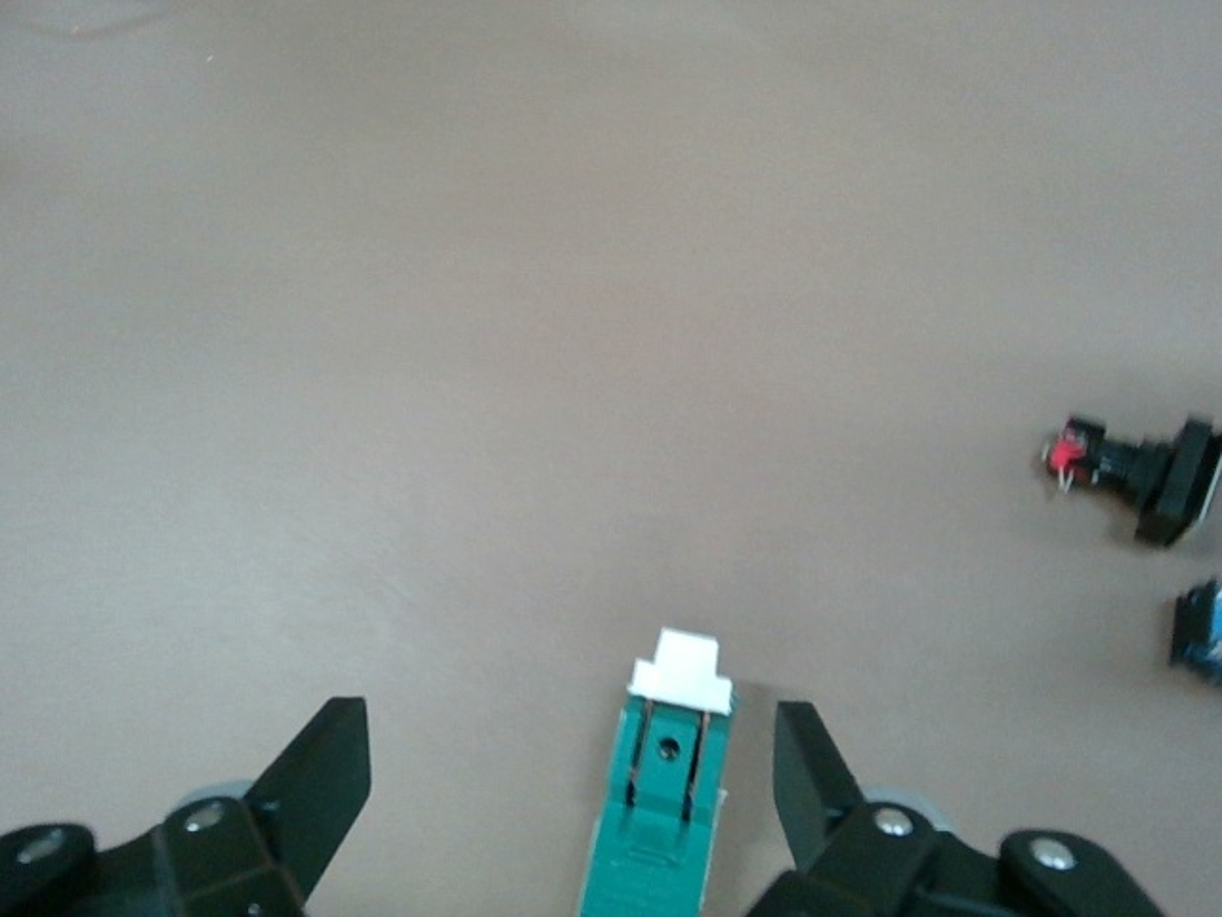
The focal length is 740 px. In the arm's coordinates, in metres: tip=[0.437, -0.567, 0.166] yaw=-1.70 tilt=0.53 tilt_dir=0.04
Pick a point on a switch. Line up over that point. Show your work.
Switch: pixel (669, 805)
Where the gripper would land: (625, 769)
Gap right in the picture: about 0.016 m
Gap up in the picture: about -0.012 m
Picture right, in the arm's axes = (cos(yaw), sin(yaw)) = (cos(-1.70), sin(-1.70)) = (-0.129, -0.992)
Picture up, in the arm's axes = (-sin(yaw), cos(yaw)) = (0.992, -0.129)
Move = gap right * picture right + gap up * picture up = 0.016 * (-0.129, -0.992) + (-0.012) * (0.992, -0.129) = (-0.014, -0.014) m
New position = tip + move = (0.437, -0.567) + (-0.014, -0.014) = (0.423, -0.581) m
Length of the move = sqrt((-0.014)^2 + (-0.014)^2) = 0.01980 m
Lined up to begin with (within 0.02 m)? 0.01980 < 0.02, so yes
